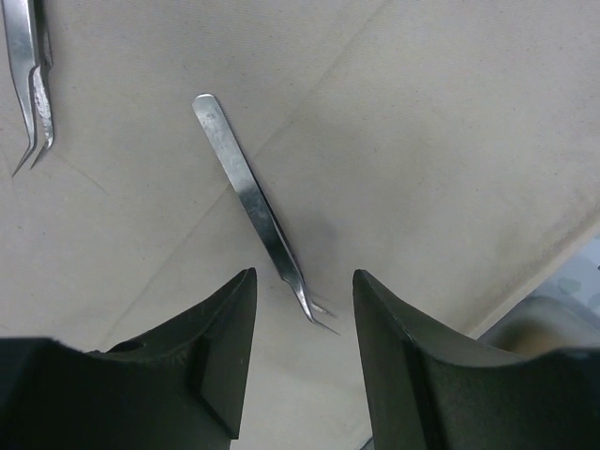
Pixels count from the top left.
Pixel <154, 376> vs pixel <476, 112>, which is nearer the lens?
Pixel <154, 376>
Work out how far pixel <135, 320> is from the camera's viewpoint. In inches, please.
6.8 inches
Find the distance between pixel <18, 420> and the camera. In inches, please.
1.3 inches
